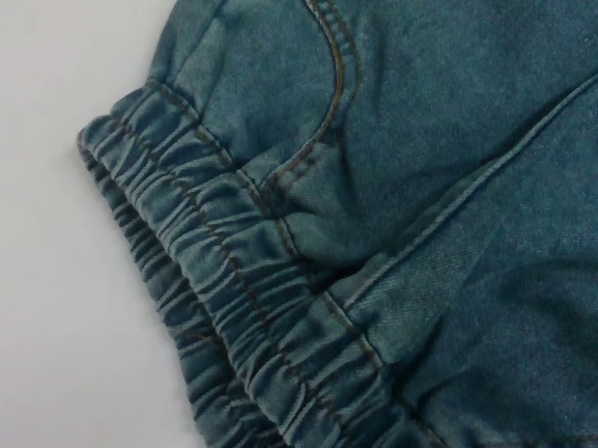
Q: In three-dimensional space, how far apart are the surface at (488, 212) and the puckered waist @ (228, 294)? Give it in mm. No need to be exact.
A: 102
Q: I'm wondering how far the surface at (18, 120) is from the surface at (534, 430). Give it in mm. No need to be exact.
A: 242
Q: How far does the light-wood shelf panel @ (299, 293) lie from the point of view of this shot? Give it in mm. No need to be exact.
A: No light-wood shelf panel in view.
